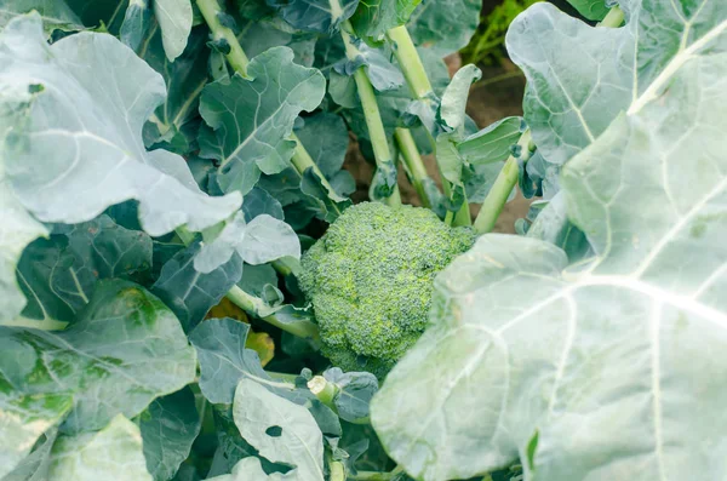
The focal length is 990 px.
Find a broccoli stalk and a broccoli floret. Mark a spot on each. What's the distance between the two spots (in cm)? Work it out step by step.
Broccoli stalk: pixel (425, 96), depth ≈ 79.5 cm
Broccoli floret: pixel (377, 281), depth ≈ 75.5 cm
Offset across the image ≈ 15.3 cm
Depth offset = 79.5 − 75.5 = 4.0 cm
Straight-line distance = √(offset across the image² + depth offset²) = √(15.3² + 4.0²) = 15.8 cm
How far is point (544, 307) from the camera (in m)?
0.570
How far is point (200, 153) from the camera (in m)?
0.781
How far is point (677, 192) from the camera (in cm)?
56.4
